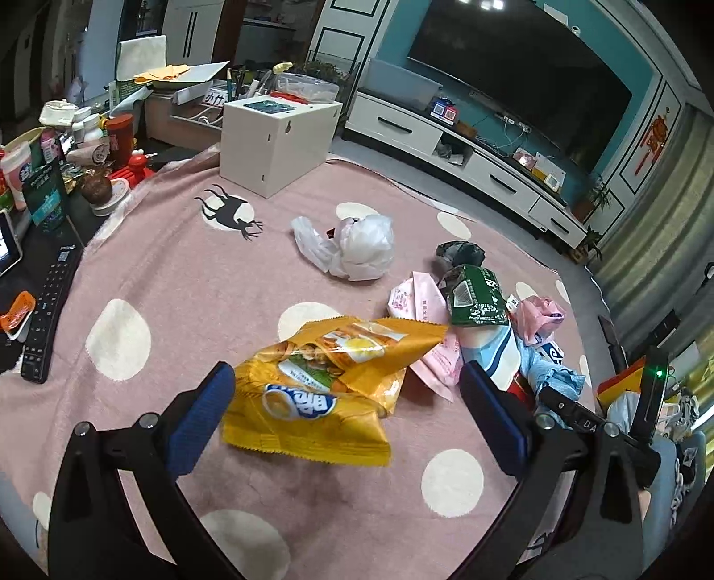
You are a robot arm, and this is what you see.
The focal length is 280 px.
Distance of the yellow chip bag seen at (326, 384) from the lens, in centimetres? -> 14.1 cm.
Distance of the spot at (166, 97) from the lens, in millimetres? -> 304 mm.
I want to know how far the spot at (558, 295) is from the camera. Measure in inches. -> 17.6 in.
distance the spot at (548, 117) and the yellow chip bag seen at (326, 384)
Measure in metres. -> 2.226 m.
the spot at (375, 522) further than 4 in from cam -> Yes.
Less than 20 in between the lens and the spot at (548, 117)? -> No.
